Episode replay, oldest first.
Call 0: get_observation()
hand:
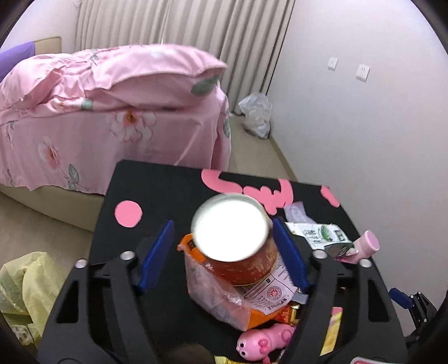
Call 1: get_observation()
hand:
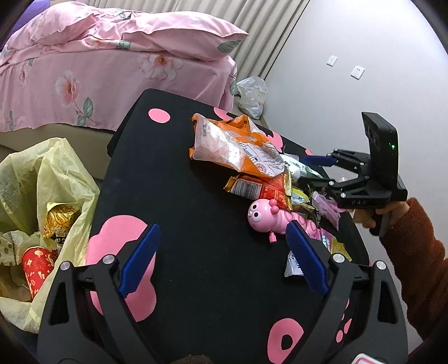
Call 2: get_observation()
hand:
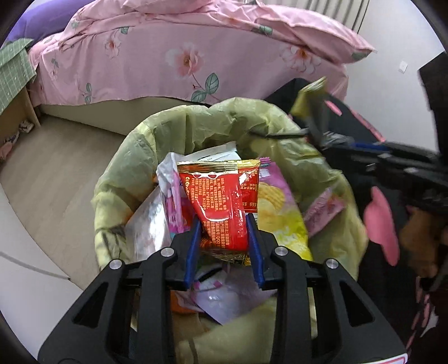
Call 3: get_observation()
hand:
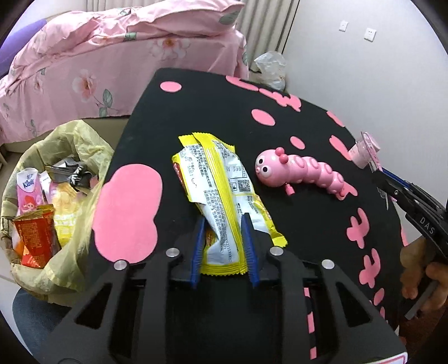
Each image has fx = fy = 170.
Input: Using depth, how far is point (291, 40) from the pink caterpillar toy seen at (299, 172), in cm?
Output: ~213.8 centimetres
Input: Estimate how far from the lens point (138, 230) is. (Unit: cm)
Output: ~11.5 centimetres
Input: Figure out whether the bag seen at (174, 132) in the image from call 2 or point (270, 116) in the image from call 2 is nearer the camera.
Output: the bag seen at (174, 132) in the image from call 2
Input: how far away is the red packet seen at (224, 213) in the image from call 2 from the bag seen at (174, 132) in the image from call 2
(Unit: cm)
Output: ~8.7 centimetres
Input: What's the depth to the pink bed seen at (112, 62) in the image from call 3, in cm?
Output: ~32.9 centimetres
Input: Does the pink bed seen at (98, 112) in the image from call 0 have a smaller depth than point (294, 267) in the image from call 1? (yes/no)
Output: no
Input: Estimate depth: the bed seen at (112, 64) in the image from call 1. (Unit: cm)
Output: ~30.0 centimetres
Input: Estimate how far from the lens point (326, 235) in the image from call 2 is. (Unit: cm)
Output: ~13.7 centimetres
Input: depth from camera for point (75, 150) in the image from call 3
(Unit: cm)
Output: ~17.3 centimetres
